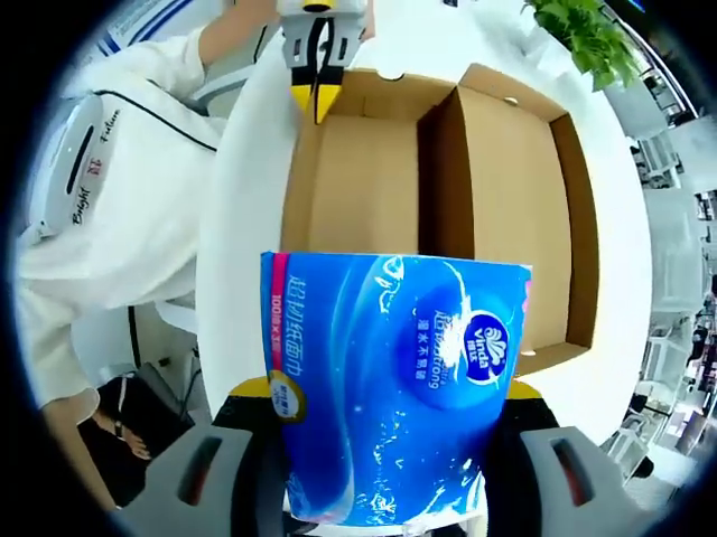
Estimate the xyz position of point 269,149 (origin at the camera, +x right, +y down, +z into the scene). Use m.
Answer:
(-0.142, -0.163, 0.257)

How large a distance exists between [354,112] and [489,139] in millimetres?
173

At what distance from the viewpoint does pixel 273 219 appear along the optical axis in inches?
10.12

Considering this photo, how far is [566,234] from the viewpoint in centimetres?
20.5

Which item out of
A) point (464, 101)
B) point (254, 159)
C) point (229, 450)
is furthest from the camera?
point (254, 159)

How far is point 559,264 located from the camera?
202mm

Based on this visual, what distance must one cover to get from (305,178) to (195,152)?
8.12 inches

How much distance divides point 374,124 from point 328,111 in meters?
0.065

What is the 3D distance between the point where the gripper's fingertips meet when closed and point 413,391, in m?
0.075

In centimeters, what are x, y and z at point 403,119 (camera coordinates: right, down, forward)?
(3.5, -20.6, 26.6)

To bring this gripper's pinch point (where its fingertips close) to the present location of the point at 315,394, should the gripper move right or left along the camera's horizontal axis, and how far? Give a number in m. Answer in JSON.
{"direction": "left", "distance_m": 0.029}

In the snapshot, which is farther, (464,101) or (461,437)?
(464,101)

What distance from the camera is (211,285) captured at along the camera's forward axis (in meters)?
0.244

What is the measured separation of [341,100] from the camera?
8.97 inches

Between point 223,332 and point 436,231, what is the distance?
0.288 m

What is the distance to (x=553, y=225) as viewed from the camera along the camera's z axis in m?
0.201

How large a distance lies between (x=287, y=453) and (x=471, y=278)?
0.277 feet

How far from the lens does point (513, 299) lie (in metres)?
0.061

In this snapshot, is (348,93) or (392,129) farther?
(392,129)

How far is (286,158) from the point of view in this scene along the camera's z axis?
0.260 meters

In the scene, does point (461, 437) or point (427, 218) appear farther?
point (427, 218)

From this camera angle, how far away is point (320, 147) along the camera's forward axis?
0.854 ft

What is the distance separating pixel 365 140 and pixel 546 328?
1.005ft

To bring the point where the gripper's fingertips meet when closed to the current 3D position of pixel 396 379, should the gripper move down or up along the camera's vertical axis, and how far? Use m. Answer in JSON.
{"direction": "up", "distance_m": 0.027}

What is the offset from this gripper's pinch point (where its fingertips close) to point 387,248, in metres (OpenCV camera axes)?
(0.000, -0.082, 0.139)

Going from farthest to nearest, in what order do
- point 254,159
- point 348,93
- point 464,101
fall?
point 254,159, point 348,93, point 464,101

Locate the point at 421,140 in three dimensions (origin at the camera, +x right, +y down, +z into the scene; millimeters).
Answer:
(59, -176, 274)
